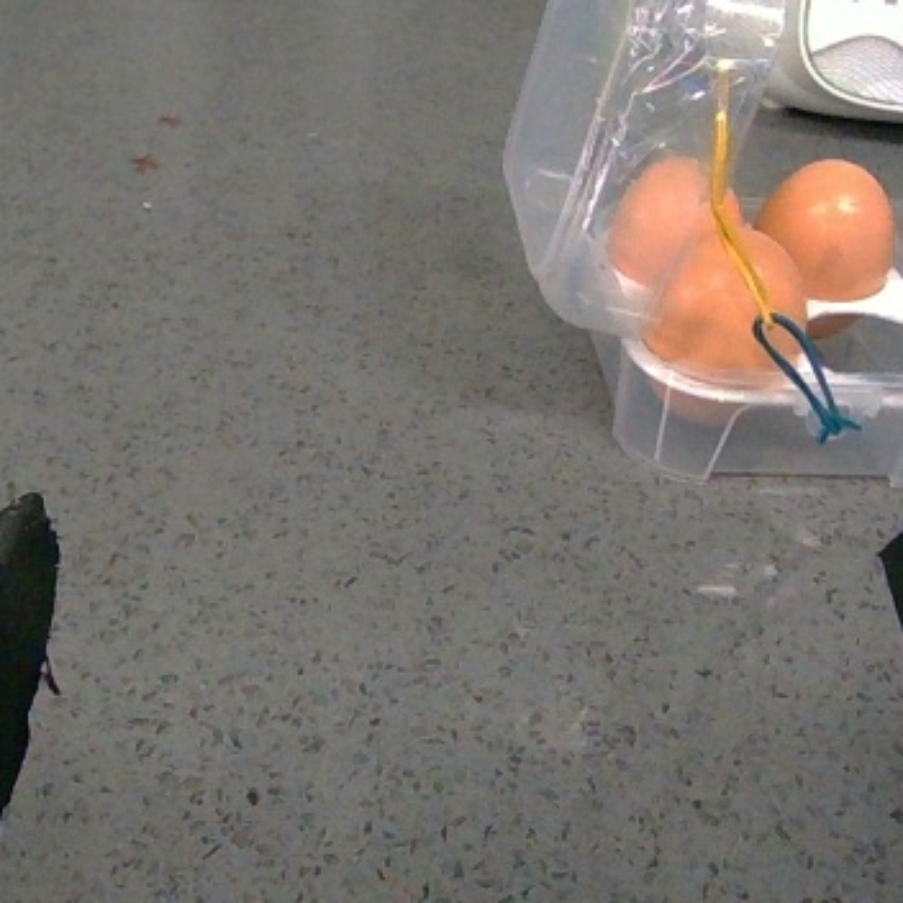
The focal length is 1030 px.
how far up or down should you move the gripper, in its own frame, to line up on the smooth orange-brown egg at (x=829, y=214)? down 5.1 cm
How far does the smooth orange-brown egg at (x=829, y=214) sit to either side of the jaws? right 12.0 cm
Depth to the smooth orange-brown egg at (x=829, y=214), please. 29.3 cm
